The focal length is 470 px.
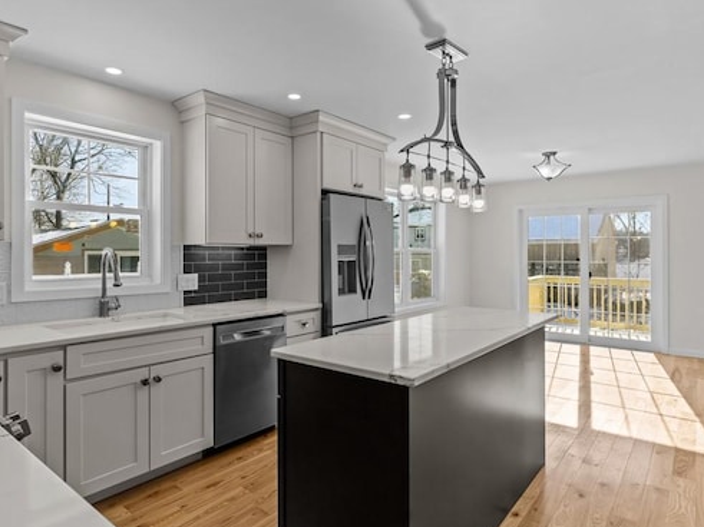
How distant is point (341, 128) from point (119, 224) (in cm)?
190

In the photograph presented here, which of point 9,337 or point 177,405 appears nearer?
point 9,337

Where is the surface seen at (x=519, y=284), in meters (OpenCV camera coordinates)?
(2.48, 0.31, 7.14)

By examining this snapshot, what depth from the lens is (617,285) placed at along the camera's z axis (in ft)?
21.1

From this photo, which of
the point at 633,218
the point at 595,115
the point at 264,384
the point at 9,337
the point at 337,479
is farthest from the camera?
the point at 633,218

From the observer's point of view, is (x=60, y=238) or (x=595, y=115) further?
(x=595, y=115)

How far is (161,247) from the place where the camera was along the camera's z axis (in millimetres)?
3319

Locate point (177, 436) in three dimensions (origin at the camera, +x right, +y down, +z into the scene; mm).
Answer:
(-1021, 1004, 2726)

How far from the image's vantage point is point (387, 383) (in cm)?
168

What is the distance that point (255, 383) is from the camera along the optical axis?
317cm

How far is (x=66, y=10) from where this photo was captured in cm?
209

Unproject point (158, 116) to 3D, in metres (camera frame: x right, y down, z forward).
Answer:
(-1.37, -1.04, 3.28)

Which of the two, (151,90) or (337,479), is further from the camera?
(151,90)

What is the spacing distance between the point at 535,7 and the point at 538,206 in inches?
202

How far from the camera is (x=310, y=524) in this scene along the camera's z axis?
1.90 metres

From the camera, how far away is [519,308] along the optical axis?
7.06 m

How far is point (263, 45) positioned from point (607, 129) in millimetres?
3230

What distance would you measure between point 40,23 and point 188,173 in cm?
134

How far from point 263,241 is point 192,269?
1.89ft

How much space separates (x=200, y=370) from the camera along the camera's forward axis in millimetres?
2839

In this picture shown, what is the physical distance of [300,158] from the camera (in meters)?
3.90

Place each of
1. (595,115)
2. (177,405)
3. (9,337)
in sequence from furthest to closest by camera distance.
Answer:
(595,115) → (177,405) → (9,337)

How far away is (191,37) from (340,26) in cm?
77
